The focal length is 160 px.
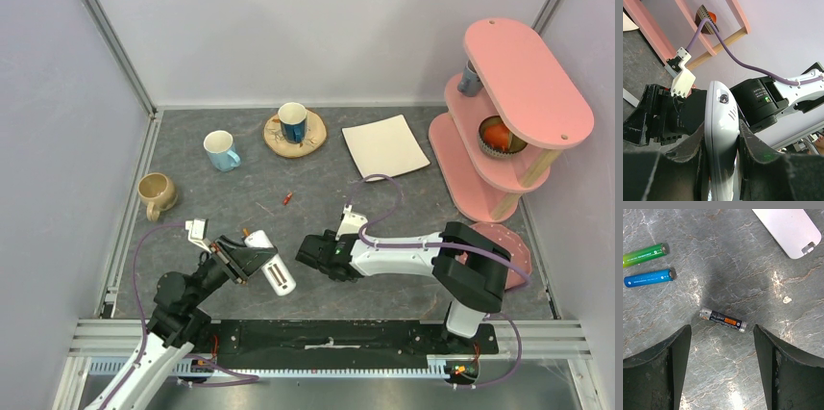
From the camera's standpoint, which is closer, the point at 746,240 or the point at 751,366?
the point at 746,240

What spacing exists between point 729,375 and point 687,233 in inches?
5.57

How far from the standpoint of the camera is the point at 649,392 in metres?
0.068

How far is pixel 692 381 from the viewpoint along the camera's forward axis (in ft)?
0.576

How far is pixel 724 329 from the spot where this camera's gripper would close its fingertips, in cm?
0.7

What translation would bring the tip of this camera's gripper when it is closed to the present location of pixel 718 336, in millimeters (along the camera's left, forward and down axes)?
(3, 9, 8)

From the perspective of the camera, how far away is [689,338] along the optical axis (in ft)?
0.483

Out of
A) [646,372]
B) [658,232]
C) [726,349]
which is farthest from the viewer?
[726,349]

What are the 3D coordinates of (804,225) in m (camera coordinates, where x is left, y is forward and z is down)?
(-0.060, 0.120, -0.062)

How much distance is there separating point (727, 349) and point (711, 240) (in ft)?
0.330

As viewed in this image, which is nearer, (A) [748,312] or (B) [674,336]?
(B) [674,336]

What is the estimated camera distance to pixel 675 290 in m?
0.150

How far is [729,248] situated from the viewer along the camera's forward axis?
0.136 meters

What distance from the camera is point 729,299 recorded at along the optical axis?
0.148 metres

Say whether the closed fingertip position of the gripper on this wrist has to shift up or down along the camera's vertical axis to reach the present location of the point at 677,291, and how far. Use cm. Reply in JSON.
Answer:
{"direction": "up", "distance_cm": 3.5}

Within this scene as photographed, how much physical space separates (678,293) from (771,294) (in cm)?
8.4

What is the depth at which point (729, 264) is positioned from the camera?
14.0cm

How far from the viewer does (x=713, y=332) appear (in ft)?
0.518

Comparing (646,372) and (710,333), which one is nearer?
(646,372)

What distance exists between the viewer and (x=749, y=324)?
15.2 centimetres

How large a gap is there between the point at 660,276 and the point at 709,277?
0.041 m

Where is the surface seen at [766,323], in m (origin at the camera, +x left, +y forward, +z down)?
(-0.040, 0.150, 0.013)

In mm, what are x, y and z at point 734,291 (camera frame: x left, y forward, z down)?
(-9, 145, -16)

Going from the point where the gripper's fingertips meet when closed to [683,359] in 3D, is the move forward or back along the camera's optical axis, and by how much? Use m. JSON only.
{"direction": "back", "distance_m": 0.026}

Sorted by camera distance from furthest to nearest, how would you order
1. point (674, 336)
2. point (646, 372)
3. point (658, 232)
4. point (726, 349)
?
point (726, 349), point (658, 232), point (674, 336), point (646, 372)

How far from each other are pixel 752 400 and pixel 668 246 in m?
0.175

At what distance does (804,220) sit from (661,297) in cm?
13.5
